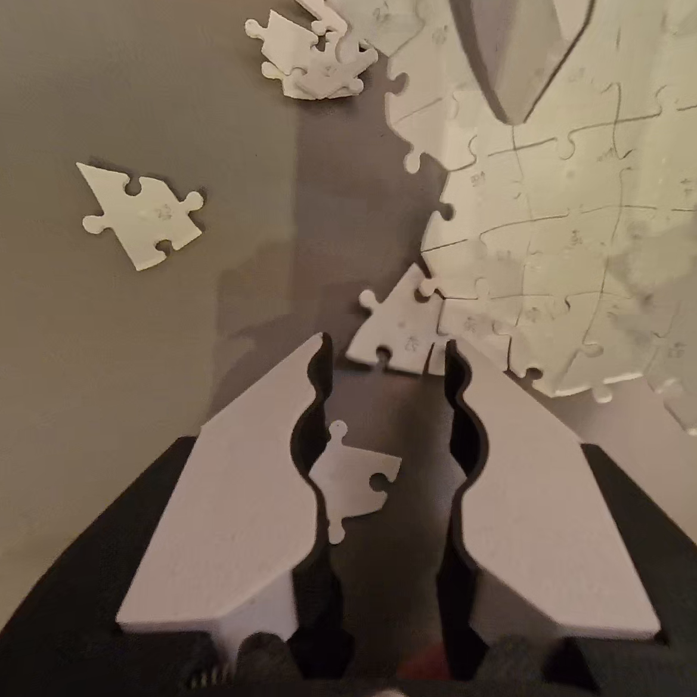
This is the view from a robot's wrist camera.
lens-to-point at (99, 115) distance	179 mm
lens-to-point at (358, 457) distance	144 mm
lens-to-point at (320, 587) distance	74 mm
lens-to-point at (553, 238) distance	144 mm
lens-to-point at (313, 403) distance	104 mm
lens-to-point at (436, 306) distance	161 mm
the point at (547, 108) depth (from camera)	130 mm
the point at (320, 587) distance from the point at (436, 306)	107 mm
